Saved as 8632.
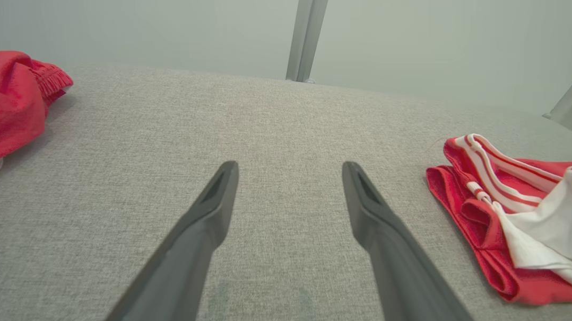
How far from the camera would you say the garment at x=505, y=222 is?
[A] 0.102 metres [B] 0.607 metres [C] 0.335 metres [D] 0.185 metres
D
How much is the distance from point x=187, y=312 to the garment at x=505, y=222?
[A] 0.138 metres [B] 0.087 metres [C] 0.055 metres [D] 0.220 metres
D
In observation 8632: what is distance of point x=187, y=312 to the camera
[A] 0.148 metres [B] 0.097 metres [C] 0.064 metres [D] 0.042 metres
C
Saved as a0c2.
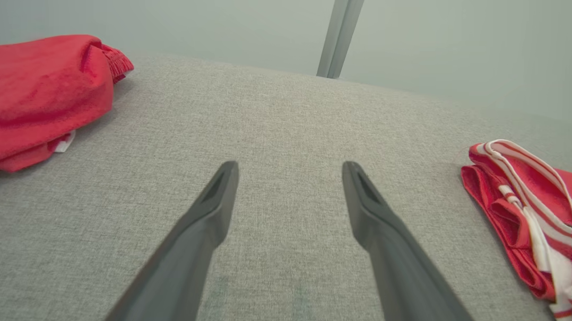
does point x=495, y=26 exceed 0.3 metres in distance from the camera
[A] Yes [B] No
A
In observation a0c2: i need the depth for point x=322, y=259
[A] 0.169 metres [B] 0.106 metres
A
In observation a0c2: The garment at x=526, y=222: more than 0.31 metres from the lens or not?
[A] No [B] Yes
A
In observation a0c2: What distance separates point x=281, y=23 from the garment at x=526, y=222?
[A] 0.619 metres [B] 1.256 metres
A
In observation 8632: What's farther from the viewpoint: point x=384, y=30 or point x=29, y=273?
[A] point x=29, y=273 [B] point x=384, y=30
B
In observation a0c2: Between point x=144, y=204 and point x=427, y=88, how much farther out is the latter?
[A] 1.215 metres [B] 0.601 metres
B
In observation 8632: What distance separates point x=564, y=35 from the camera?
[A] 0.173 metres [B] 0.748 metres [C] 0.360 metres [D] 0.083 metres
B
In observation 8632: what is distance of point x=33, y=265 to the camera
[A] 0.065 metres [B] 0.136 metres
B
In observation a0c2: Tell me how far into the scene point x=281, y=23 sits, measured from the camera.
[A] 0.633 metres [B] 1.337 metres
A
